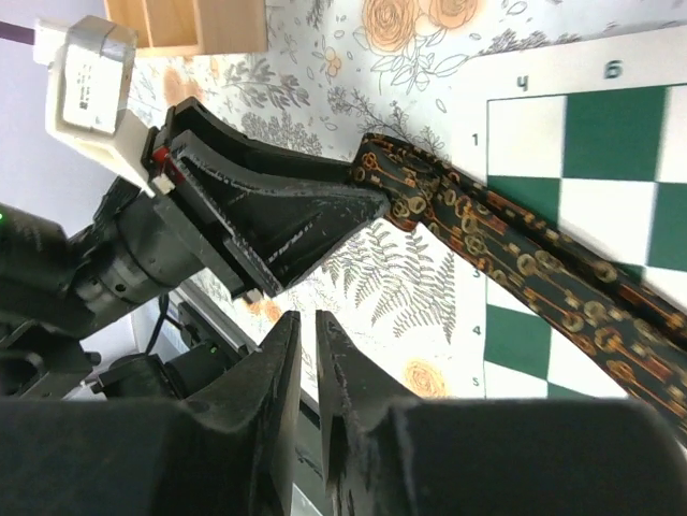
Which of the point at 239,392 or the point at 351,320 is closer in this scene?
the point at 239,392

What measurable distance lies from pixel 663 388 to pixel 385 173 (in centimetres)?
16.4

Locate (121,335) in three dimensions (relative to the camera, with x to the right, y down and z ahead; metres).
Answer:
(-0.402, 0.141, 0.809)

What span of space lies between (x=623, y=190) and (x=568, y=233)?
31mm

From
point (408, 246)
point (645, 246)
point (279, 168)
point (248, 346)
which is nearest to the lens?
point (645, 246)

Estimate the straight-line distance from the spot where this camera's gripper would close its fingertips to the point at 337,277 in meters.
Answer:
0.215

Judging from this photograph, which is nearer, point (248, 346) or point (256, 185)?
point (256, 185)

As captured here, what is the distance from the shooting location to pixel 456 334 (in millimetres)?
298

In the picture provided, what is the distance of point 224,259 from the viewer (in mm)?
244

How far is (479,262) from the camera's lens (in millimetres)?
255

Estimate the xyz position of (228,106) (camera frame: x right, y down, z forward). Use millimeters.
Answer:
(-100, -131, 396)

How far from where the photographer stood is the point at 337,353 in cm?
10.4

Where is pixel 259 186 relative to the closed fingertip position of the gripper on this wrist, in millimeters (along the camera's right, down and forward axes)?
(-31, -56, 85)

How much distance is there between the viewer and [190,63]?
0.417m

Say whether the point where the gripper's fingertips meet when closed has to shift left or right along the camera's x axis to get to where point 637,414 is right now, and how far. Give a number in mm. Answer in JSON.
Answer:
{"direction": "right", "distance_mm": 33}

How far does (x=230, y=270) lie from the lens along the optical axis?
24.8 centimetres

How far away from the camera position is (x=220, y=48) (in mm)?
310

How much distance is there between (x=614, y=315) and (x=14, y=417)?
23.1 centimetres

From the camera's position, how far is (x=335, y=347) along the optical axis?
0.109m

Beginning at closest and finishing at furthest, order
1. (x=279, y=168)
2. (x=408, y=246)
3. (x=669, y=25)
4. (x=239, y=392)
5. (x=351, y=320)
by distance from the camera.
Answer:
(x=239, y=392) < (x=669, y=25) < (x=279, y=168) < (x=408, y=246) < (x=351, y=320)

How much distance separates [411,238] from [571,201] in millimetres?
99

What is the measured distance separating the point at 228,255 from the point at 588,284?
0.177 m

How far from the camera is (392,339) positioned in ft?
1.121

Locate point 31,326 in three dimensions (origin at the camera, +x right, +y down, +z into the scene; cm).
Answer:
(-17.5, 3.8, 24.6)

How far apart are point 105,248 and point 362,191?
0.474ft

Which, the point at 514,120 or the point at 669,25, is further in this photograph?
the point at 514,120

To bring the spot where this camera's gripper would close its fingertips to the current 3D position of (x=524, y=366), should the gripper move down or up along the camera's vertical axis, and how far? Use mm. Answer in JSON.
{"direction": "down", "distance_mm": 41}
